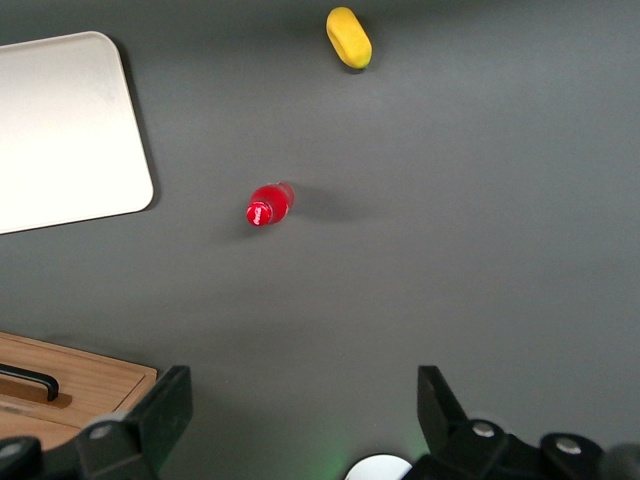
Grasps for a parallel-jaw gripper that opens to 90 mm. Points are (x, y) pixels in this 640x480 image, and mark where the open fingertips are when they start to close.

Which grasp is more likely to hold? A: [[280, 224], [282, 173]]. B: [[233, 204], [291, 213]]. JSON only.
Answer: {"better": "B", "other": "slips"}

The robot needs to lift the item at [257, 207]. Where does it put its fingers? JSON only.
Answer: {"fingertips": [[258, 182], [278, 235]]}

